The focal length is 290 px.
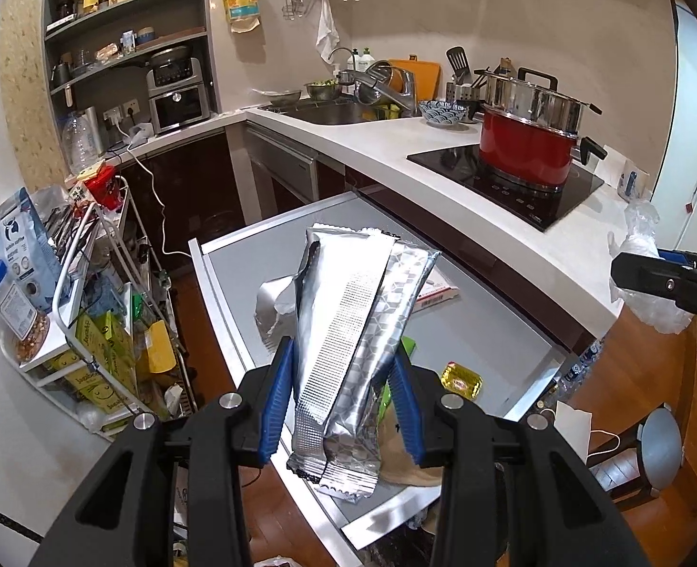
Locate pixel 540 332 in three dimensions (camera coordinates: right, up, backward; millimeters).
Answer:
(280, -72, -355)

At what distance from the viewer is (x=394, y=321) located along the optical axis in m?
0.110

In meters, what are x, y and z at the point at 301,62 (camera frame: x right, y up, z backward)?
(-0.219, 1.067, -1.108)

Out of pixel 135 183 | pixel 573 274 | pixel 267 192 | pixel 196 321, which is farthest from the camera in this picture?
pixel 267 192

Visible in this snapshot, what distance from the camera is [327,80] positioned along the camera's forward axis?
4.037 ft

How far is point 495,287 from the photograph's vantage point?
0.443 m

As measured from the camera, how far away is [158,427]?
0.060 metres

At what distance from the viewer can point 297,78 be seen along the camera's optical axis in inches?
45.36

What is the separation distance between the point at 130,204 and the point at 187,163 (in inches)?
13.10

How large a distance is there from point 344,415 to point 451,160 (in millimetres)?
532

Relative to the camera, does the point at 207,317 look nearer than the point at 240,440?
No

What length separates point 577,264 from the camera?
0.945ft

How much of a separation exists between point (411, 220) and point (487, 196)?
167mm

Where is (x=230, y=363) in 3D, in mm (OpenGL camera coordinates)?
(-142, -97, -326)

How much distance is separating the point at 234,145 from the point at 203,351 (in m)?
0.972

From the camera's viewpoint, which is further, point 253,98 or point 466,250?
point 253,98

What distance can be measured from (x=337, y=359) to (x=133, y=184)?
4.558 feet

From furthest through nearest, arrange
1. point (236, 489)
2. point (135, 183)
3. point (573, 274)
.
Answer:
point (135, 183), point (573, 274), point (236, 489)

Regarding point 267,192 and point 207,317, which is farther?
point 267,192

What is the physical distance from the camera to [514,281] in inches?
14.87

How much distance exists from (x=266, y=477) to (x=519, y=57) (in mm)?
1603

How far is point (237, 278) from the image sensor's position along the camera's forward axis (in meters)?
0.462

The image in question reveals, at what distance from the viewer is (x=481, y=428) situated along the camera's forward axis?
0.064m
